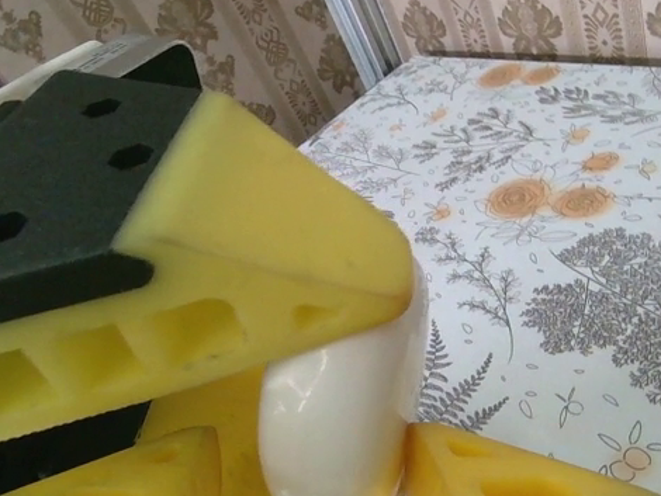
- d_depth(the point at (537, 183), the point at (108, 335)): 309mm
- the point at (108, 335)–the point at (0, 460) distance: 63mm
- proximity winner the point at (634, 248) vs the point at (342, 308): The point at (342, 308)
